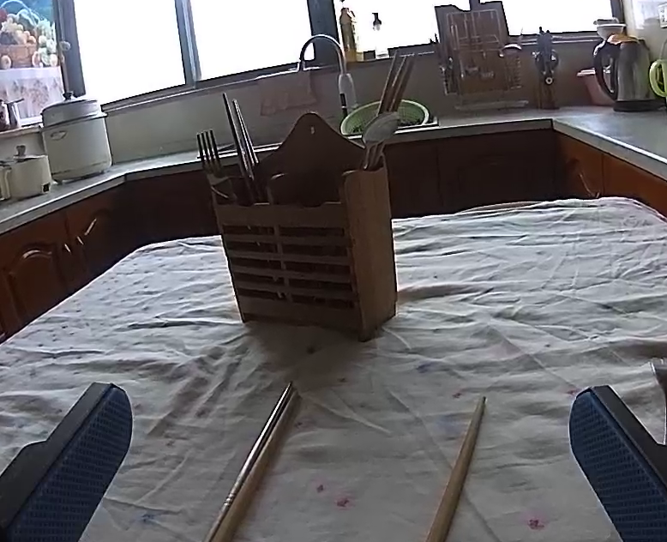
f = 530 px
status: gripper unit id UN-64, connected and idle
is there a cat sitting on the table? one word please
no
nearer the camera? the spot at pixel (165, 91) or the cloth-covered counter located at (507, 315)
The cloth-covered counter located at (507, 315).
I need to know which is nearer the camera, the spot at pixel (643, 393) or the wooden holder located at (309, 257).
The spot at pixel (643, 393).
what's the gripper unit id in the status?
UN-64
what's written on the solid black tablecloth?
the tablecloth isn't black, it's a whitish cloth with small faint floral spots, and i don't see any writing on it.
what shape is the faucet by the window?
a curved arch
